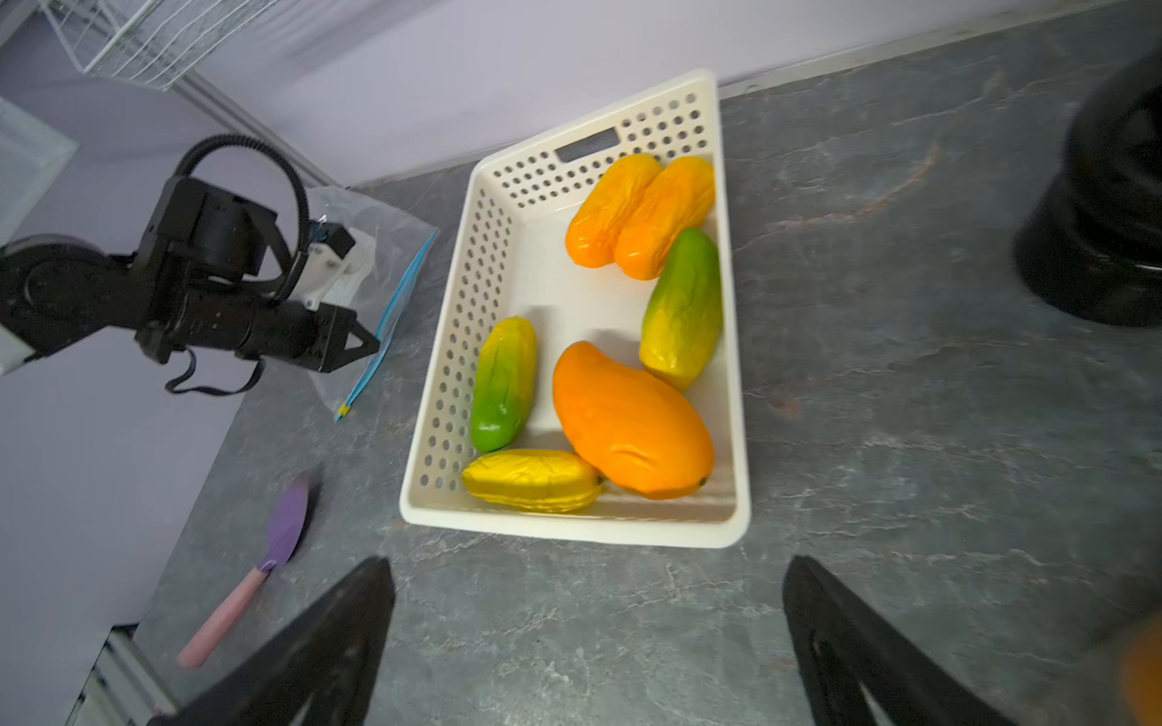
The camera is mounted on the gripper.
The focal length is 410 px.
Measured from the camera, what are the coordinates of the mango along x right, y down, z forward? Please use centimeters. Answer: 3.2, 4.2, 27.1
